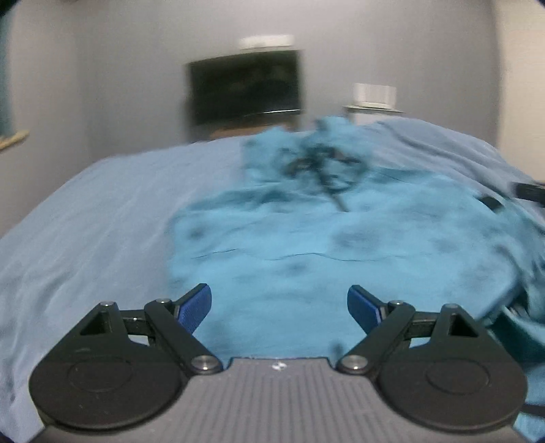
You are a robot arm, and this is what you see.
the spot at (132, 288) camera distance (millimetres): 273
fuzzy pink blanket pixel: not in this picture
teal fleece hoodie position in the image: (323, 245)
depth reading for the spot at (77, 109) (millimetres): 1459
